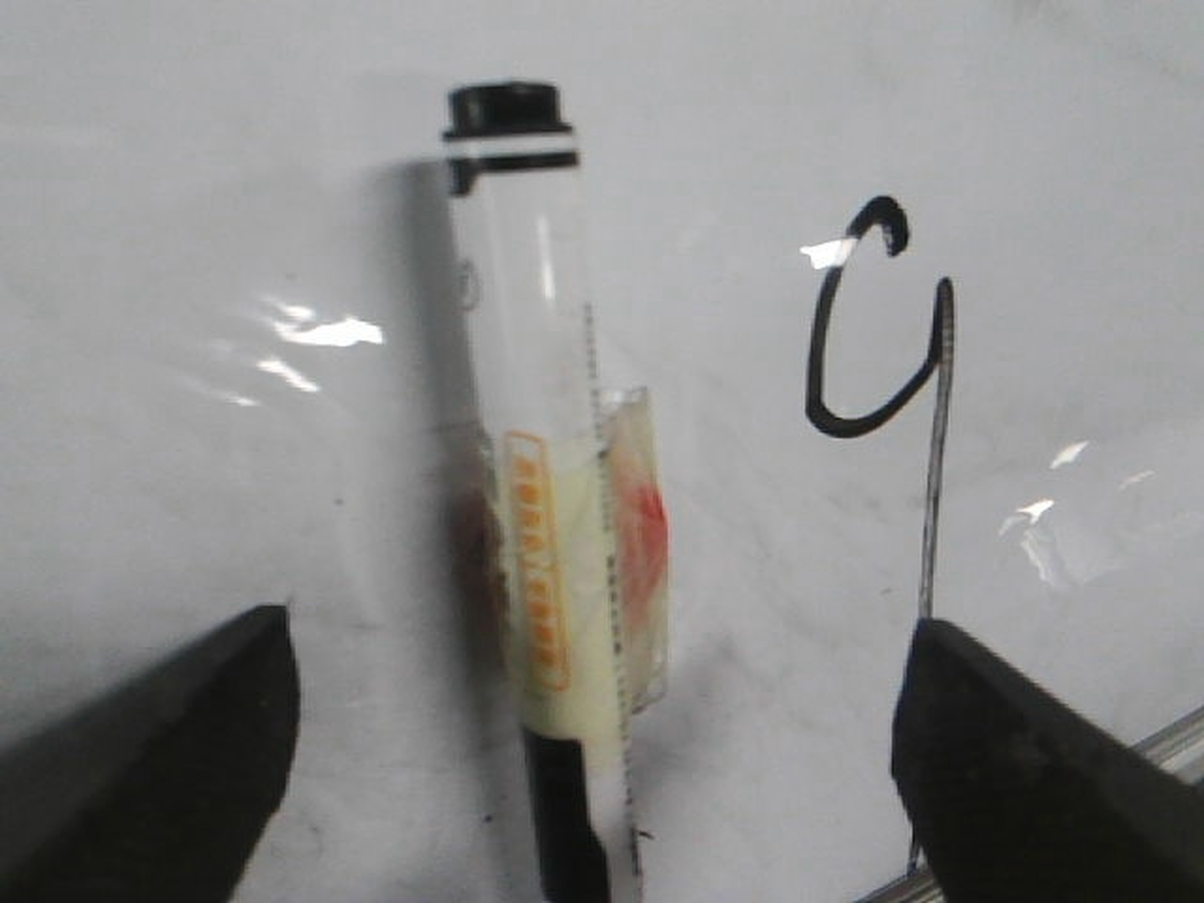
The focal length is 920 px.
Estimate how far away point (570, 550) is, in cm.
11.7
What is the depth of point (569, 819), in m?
0.13
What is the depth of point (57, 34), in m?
0.10
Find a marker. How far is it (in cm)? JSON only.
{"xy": [516, 177], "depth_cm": 10.3}
